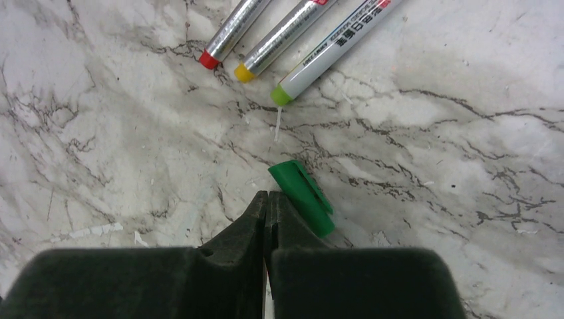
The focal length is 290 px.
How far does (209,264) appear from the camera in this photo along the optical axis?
0.042 m

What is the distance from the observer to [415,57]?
0.121m

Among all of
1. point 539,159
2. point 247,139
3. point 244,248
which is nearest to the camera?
point 244,248

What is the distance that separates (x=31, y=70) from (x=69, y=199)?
10.4cm

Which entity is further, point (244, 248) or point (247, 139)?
point (247, 139)

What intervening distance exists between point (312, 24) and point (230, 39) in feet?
0.137

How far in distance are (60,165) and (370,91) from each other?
0.234 meters

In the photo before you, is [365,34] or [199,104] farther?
[199,104]

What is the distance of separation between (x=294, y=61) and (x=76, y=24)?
0.163m

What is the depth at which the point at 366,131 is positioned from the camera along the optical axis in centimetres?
13.2

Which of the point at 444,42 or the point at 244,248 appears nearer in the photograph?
the point at 244,248

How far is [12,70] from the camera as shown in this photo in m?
0.229

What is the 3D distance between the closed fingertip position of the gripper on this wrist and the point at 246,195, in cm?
1.8

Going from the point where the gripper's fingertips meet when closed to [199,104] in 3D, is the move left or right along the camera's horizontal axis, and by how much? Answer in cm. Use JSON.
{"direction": "left", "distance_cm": 4.2}

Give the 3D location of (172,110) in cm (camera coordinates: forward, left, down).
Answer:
(17.3, 6.7, -3.1)

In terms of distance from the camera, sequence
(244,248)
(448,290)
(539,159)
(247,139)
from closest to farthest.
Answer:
(448,290) → (244,248) → (539,159) → (247,139)

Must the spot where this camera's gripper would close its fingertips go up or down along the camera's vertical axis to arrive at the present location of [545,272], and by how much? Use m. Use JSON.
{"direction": "down", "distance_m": 0.025}

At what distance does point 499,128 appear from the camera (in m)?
0.113

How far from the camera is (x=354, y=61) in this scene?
0.130m

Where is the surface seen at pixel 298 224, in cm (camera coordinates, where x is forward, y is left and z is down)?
(9.7, -0.5, 2.1)

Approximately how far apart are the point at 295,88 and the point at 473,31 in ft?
0.244

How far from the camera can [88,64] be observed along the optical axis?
196 millimetres

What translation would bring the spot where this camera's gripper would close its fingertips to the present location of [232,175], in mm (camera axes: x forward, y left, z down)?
(13, 22, -10)

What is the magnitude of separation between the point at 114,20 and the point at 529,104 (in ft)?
0.739

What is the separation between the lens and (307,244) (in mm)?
81

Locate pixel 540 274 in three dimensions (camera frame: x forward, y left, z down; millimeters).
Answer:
(113, -102, 45)

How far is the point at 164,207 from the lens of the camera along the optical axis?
0.605ft
